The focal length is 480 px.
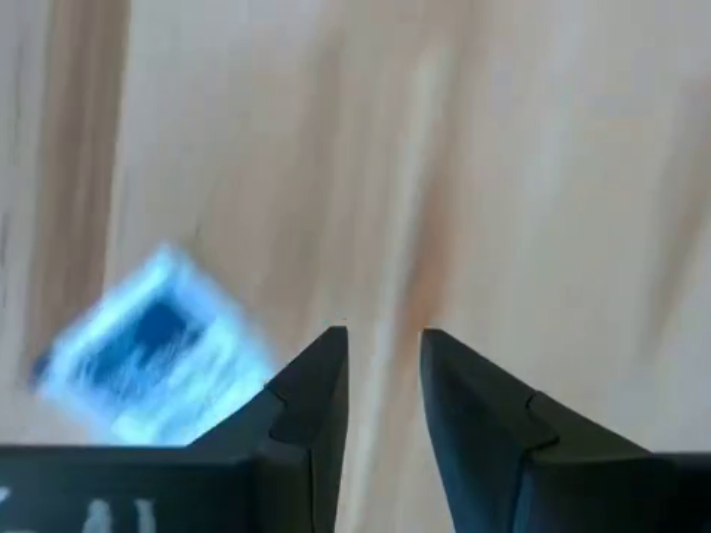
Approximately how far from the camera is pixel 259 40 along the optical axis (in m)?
0.13

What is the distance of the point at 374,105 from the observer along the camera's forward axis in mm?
140

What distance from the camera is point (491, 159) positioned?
15.2 cm

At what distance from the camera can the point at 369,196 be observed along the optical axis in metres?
0.14

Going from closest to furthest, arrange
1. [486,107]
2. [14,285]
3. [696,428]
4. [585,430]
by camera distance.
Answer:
[585,430], [14,285], [486,107], [696,428]

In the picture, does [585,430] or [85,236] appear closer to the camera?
[585,430]

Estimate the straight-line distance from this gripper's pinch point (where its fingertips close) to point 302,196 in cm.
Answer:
5.6

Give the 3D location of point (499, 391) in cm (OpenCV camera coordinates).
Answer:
(2.2, 1.9, 7.5)

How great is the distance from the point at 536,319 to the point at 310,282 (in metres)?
0.08

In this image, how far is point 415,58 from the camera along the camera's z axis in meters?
0.14

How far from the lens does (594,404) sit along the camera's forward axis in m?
0.18

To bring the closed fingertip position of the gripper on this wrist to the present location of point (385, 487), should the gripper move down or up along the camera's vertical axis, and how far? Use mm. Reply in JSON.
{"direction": "down", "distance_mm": 56}

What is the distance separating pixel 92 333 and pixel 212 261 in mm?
38

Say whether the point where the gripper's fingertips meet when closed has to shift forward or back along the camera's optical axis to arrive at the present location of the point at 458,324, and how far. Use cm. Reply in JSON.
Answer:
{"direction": "forward", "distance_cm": 5.1}

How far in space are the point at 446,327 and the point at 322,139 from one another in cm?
7.2

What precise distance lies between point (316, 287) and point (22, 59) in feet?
0.31

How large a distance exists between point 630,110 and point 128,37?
0.16 m

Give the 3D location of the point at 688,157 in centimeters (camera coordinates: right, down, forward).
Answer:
(11.9, -3.9, 17.2)

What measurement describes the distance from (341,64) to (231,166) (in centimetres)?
4.2

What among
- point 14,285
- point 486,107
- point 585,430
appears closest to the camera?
point 585,430

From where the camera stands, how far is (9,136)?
11.8 centimetres

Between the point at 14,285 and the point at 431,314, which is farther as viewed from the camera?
the point at 431,314

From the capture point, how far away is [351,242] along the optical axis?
146 mm

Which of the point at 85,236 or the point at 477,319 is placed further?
the point at 477,319

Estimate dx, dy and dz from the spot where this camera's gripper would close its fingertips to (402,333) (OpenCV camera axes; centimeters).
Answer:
(0.6, 0.2, 4.6)

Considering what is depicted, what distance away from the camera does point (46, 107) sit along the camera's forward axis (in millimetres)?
119

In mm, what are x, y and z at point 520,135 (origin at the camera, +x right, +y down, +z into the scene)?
(53, -42, 154)
